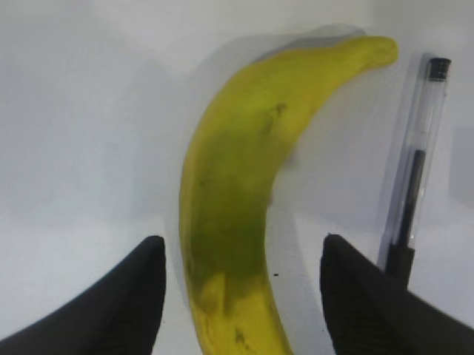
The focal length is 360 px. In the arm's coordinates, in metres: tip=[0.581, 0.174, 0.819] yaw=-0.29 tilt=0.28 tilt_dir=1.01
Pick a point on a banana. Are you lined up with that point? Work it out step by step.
Banana: pixel (250, 126)
Where the gripper would land: (242, 257)
Error right in the picture ≈ 0.002 m
Error up in the picture ≈ 0.045 m
Picture right, in the arm's axes = (cos(yaw), sin(yaw)) = (cos(-0.29), sin(-0.29)) = (0.958, -0.286)
Picture up, in the arm's axes = (-sin(yaw), cos(yaw)) = (0.286, 0.958)
Move = error right × picture right + error up × picture up = 0.002 × (0.958, -0.286) + 0.045 × (0.286, 0.958) = (0.015, 0.043) m
New position = tip + move = (0.581, 0.174) + (0.015, 0.043) = (0.596, 0.217) m
Distance to move = √(0.015² + 0.043²) = 0.046 m
Lined up (within 0.02 m)? 0.046 ≥ 0.02, so no
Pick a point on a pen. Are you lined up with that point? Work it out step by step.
Pen: pixel (422, 132)
Where the gripper would land: (242, 257)
Error right in the picture ≈ 0.082 m
Error up in the picture ≈ 0.042 m
Picture right, in the arm's axes = (cos(yaw), sin(yaw)) = (cos(-0.29), sin(-0.29)) = (0.958, -0.286)
Picture up, in the arm's axes = (-sin(yaw), cos(yaw)) = (0.286, 0.958)
Move = error right × picture right + error up × picture up = 0.082 × (0.958, -0.286) + 0.042 × (0.286, 0.958) = (0.091, 0.017) m
New position = tip + move = (0.581, 0.174) + (0.091, 0.017) = (0.672, 0.191) m
Distance to move = √(0.091² + 0.017²) = 0.093 m
Lined up (within 0.02 m)? 0.093 ≥ 0.02, so no
